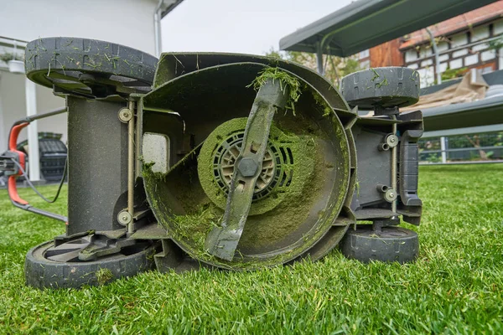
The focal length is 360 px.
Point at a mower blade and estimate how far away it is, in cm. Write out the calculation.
Location: (247, 170)
Opposite edges: (219, 257), (277, 79)
Size in the image = √((277 − 219)² + (257 − 79)²) = 187 px
Actual size ≈ 30.8 cm
Distance from the camera = focal length × actual size ÷ size in the image = 360 × 30.8 ÷ 187 = 59.3 cm
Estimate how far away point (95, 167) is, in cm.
64.9
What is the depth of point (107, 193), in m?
0.650
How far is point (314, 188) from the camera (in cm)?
68.4
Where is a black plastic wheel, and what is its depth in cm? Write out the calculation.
Location: (88, 67)
Opposite edges: (24, 59), (153, 75)
Size in the image = √((153 − 24)² + (75 − 59)²) = 130 px
Actual size ≈ 21.5 cm
Distance from the camera = focal length × actual size ÷ size in the image = 360 × 21.5 ÷ 130 = 59.5 cm
